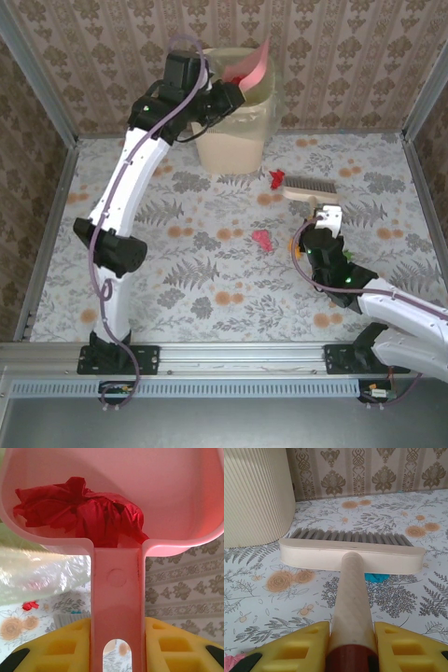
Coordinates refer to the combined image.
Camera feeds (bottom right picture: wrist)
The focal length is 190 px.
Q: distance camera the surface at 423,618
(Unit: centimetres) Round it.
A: It's about 25cm away.
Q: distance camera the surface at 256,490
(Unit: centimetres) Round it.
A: It's about 32cm away.
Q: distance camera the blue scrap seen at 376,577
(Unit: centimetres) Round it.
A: It's about 30cm away.
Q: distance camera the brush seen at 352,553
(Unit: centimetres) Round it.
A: It's about 18cm away.
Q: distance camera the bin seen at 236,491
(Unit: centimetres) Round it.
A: It's about 31cm away.
